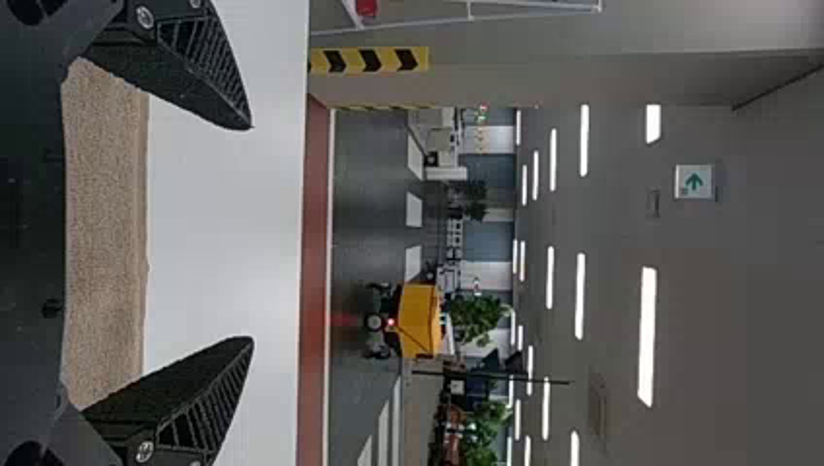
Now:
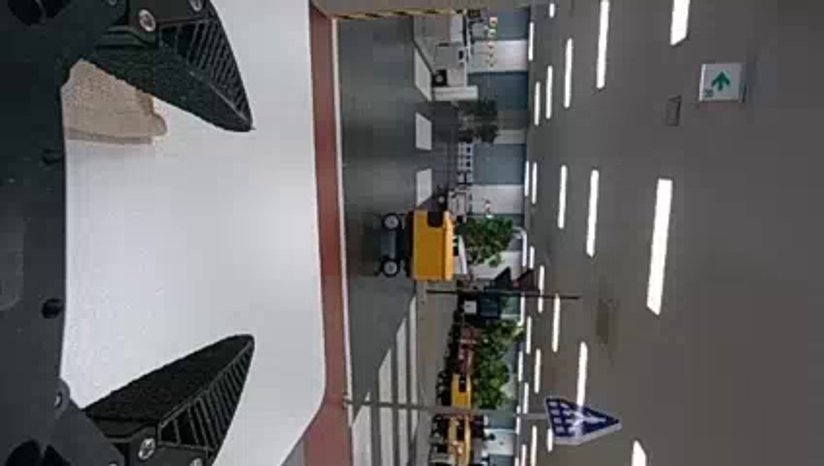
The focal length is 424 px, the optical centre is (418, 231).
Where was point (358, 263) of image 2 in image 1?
[342, 341]
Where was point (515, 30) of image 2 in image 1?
[504, 116]
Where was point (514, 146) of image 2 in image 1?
[502, 224]
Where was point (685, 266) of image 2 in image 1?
[673, 358]
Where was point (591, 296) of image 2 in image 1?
[582, 382]
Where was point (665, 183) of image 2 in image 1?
[650, 272]
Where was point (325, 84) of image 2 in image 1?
[320, 168]
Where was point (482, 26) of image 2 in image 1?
[473, 112]
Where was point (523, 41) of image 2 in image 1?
[511, 127]
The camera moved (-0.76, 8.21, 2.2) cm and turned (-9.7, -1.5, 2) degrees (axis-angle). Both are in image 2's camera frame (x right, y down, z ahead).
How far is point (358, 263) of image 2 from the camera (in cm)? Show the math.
Match in image 1: (342, 341)
Lens distortion: small
Without the rotation = (342, 341) rotated by (9.7, 1.5, -2) degrees = (358, 269)
Disparity in y = 269 - 263 = 6 px, too small to triangulate
Depth ~ 391.0 cm
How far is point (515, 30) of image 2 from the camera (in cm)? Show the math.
Match in image 1: (504, 116)
Lens distortion: small
Without the rotation = (504, 116) rotated by (9.7, 1.5, -2) degrees = (516, 30)
Disparity in x = 516 - 515 = 1 px, too small to triangulate
Depth ~ 1325.8 cm
